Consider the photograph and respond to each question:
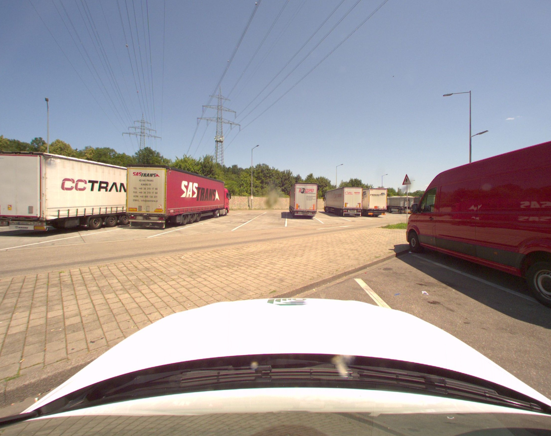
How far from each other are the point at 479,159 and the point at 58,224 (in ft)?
65.7

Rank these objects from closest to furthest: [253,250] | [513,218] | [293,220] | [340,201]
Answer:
[513,218] → [253,250] → [293,220] → [340,201]

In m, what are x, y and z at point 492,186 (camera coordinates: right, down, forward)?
(4.29, -0.62, 4.58)

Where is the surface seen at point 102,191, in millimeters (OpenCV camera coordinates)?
(-10756, -1632, 15307)

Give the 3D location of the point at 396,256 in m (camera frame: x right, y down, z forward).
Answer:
(3.73, 1.16, 7.35)

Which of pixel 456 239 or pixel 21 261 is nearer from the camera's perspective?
pixel 456 239

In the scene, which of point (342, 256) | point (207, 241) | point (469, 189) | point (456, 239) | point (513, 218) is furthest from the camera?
point (207, 241)

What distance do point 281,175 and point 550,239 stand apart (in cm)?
5698

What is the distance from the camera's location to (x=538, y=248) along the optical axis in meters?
3.60

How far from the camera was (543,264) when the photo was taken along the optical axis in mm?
3536

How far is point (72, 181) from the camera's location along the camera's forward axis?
13.2 m

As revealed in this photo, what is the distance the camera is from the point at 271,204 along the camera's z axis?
52738 mm

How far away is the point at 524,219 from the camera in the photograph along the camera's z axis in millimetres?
3870

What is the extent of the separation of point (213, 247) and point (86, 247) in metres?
5.07

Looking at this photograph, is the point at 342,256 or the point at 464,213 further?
the point at 342,256

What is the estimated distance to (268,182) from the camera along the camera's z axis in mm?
56358

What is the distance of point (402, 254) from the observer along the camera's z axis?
25.2 ft

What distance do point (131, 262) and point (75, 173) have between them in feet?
35.8

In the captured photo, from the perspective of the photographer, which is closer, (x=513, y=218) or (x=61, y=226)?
(x=513, y=218)

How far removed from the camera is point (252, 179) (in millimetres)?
52708

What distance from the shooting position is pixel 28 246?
1000 centimetres

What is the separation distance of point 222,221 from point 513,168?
2020 cm

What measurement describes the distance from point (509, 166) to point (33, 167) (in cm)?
1741
